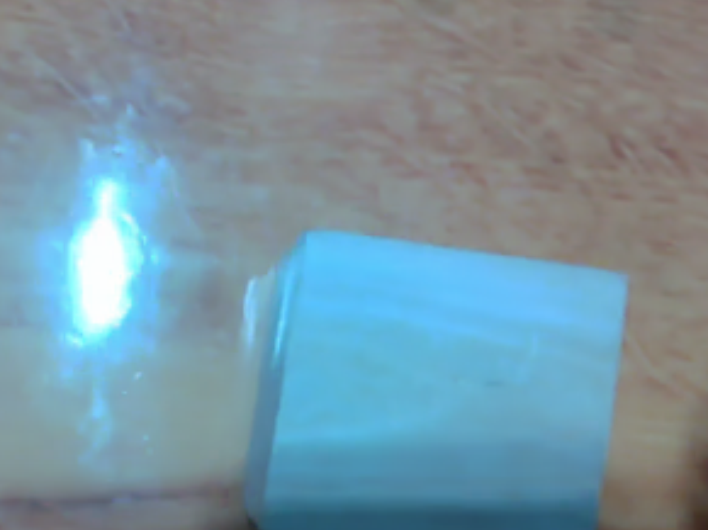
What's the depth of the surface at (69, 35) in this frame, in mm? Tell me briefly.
The distance from the camera to the surface at (69, 35) is 260 mm.
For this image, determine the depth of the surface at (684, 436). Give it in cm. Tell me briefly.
The surface at (684, 436) sits 27.2 cm from the camera.
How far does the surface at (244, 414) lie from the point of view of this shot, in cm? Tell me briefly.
The surface at (244, 414) is at a depth of 25.6 cm.
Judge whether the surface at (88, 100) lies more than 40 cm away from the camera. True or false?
false
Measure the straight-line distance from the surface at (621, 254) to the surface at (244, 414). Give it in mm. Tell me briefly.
Straight-line distance, the surface at (621, 254) to the surface at (244, 414): 98 mm.
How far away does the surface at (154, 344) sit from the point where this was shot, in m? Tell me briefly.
The z-distance from the camera to the surface at (154, 344) is 0.254 m.
